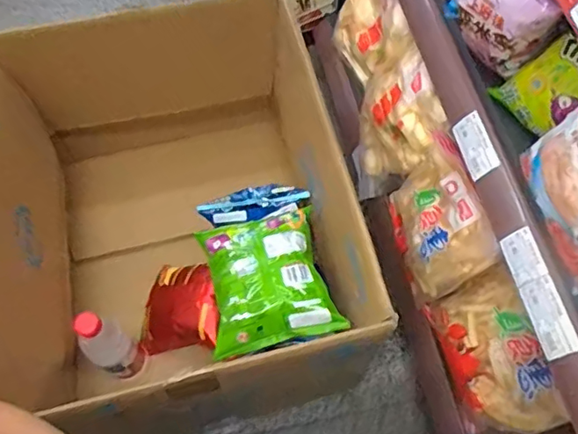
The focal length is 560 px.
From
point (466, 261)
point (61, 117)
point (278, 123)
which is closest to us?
point (466, 261)

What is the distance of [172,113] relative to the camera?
106.0 centimetres

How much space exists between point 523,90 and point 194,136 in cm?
69.2

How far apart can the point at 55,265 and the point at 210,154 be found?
16.09 inches

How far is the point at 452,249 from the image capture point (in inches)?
27.82

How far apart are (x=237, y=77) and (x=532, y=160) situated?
0.605 meters

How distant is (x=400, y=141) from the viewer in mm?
825

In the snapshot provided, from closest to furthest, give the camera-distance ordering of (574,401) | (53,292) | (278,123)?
(574,401) < (53,292) < (278,123)

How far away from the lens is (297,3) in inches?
42.87

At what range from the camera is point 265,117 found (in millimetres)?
1114

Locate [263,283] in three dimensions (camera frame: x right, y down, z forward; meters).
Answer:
(-0.032, 0.082, 0.691)

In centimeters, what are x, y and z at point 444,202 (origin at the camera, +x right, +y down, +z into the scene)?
(20.2, -1.9, 73.0)

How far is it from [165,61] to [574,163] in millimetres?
687

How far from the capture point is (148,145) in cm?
111.9

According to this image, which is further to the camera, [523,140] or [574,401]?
[523,140]

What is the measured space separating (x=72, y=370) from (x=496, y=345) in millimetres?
584

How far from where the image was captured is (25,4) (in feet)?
4.659

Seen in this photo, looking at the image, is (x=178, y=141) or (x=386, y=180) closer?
(x=386, y=180)

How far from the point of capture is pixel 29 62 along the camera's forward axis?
89.2 centimetres

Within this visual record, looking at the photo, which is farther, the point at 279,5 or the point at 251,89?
the point at 251,89

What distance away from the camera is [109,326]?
0.772 metres

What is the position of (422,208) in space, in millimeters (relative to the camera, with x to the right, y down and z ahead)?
(183, -11, 770)

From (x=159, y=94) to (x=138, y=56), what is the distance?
96 millimetres
